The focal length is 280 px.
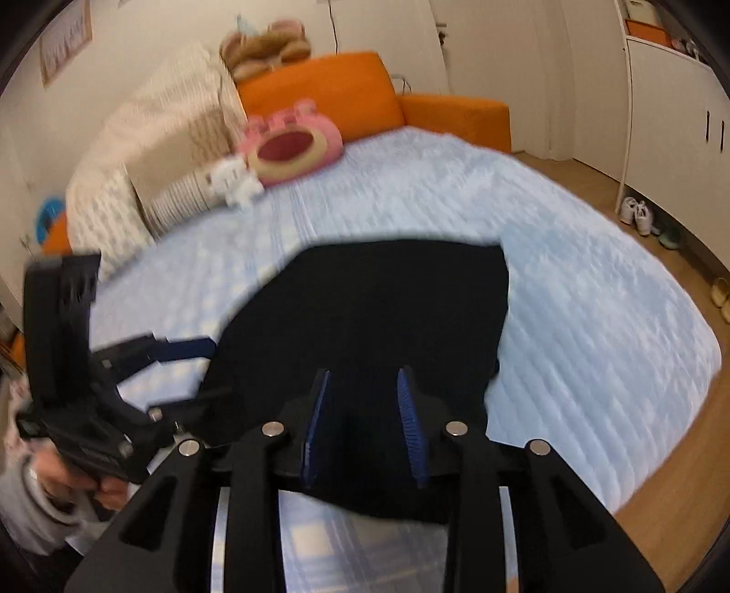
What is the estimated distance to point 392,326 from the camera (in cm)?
20.3

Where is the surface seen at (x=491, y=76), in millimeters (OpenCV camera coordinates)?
(777, -1369, 1168)

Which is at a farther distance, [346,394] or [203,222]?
[203,222]

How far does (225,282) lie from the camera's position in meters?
0.428

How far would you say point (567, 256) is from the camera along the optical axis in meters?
0.262

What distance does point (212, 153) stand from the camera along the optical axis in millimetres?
729

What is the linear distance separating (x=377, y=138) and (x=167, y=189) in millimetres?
761

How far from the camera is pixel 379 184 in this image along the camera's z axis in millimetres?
538

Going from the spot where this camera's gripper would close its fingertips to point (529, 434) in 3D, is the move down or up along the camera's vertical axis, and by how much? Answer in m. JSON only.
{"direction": "down", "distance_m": 0.064}

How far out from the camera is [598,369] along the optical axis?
0.173 metres

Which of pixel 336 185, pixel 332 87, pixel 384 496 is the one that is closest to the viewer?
pixel 384 496

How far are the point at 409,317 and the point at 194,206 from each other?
87.9cm

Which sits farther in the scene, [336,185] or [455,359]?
[336,185]

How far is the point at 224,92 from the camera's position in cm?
76.7

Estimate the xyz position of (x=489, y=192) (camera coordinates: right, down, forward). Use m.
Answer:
(0.201, -0.173, 0.393)

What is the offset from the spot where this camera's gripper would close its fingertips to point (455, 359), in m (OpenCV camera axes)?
(0.059, 0.002, 0.044)

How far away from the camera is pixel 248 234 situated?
541 mm

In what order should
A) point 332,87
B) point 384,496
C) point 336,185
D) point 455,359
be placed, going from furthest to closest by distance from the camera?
1. point 332,87
2. point 336,185
3. point 455,359
4. point 384,496

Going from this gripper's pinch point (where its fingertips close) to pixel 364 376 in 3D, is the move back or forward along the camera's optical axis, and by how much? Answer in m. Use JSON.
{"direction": "forward", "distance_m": 0.054}

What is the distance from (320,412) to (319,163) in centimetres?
84.1

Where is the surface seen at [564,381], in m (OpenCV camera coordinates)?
(0.166, 0.066, 0.181)

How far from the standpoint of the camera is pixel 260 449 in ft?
0.215

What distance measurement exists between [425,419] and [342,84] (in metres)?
1.116

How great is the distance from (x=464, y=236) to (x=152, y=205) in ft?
3.217

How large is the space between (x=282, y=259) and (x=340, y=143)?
0.584m

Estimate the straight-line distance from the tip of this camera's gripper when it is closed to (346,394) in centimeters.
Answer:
5.5
